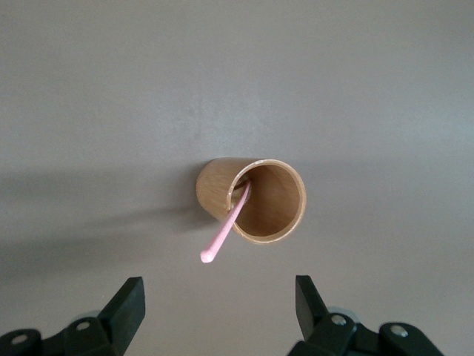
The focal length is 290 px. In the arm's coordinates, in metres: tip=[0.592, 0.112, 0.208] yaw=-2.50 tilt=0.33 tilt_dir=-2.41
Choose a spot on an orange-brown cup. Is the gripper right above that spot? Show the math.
Orange-brown cup: pixel (272, 213)
Going straight down, the gripper lands at: (175, 214)
Offset right in the picture ≈ 0.096 m
Offset up in the picture ≈ 0.008 m
Picture right, in the arm's axes = (cos(yaw), sin(yaw)) = (cos(-2.50), sin(-2.50)) = (-0.801, -0.598)
Picture up, in the arm's axes = (-sin(yaw), cos(yaw)) = (0.598, -0.801)
Move = offset right × picture right + offset up × picture up = 0.096 × (-0.801, -0.598) + 0.008 × (0.598, -0.801) = (-0.072, -0.064) m
Goal = tip + move = (0.592, 0.112) + (-0.072, -0.064) = (0.520, 0.048) m
Length of the move = √((-0.072)² + (-0.064)²) = 0.096 m
Lined up (within 0.02 m)? 0.096 ≥ 0.02, so no
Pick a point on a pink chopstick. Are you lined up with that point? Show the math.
Pink chopstick: pixel (208, 255)
Going straight down, the gripper lands at: (175, 214)
Offset right in the picture ≈ -0.004 m
Offset up in the picture ≈ 0.012 m (measured in the arm's xy plane; from this camera angle, the point appears below the landing spot)
Picture right, in the arm's axes = (cos(yaw), sin(yaw)) = (cos(-2.50), sin(-2.50)) = (-0.801, -0.598)
Picture up, in the arm's axes = (-sin(yaw), cos(yaw)) = (0.598, -0.801)
Move = offset right × picture right + offset up × picture up = -0.004 × (-0.801, -0.598) + 0.012 × (0.598, -0.801) = (0.010, -0.007) m
Goal = tip + move = (0.592, 0.112) + (0.010, -0.007) = (0.602, 0.105) m
Length of the move = √(0.010² + (-0.007)²) = 0.012 m
Lined up (within 0.02 m)? 0.012 < 0.02, so yes
